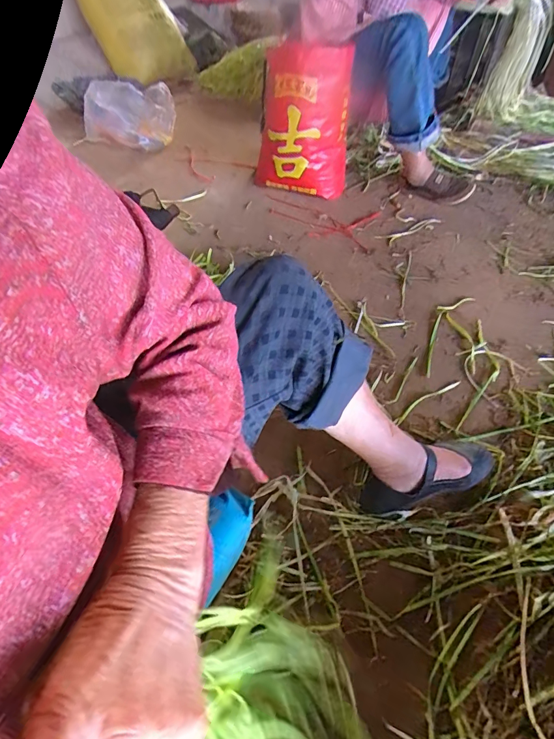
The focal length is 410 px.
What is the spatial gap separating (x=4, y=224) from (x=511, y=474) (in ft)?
2.50

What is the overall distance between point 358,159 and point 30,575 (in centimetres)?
159.3

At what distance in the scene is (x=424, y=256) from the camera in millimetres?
1152

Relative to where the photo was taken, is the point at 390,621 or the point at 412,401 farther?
the point at 412,401

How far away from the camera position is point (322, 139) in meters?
1.28

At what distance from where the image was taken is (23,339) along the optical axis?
176 millimetres

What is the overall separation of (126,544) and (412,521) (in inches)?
20.06

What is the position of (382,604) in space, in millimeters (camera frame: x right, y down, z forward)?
(142, 317, 558)

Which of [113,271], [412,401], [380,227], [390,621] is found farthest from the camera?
[380,227]

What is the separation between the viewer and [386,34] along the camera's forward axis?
1.22m

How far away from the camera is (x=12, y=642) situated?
180 mm

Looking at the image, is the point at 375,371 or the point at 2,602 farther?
the point at 375,371

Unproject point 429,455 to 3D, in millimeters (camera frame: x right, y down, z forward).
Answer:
(229, 129, 622)

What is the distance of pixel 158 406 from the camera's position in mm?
268

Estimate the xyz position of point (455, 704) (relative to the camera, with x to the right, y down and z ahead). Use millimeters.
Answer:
(209, 393, 485)

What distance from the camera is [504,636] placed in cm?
53.5

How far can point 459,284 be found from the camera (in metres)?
1.04

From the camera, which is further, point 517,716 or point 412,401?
point 412,401

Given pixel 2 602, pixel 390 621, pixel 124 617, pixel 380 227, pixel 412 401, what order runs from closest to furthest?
1. pixel 2 602
2. pixel 124 617
3. pixel 390 621
4. pixel 412 401
5. pixel 380 227

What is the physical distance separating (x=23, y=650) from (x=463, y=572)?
1.877 feet

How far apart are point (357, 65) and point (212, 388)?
63.35 inches

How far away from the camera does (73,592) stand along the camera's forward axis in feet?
0.67

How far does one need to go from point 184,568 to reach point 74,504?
0.07 m
